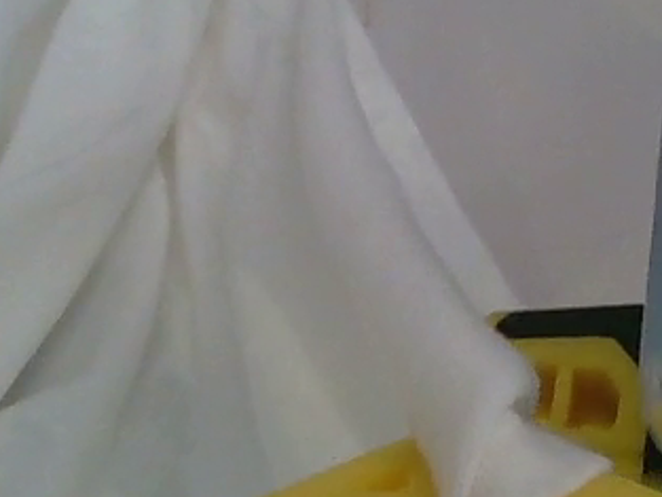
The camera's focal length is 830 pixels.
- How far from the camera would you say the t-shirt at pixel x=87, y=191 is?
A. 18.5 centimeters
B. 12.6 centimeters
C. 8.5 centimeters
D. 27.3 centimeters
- D.
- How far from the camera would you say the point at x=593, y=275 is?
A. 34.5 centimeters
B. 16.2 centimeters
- A.
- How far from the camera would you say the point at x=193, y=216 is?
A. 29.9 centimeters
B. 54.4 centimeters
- A.
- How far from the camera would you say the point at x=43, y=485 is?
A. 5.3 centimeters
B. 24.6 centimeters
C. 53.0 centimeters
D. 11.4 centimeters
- B.
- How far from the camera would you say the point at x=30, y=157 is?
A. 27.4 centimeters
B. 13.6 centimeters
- A.
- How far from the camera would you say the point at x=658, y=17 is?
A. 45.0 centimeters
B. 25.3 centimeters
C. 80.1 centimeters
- A.
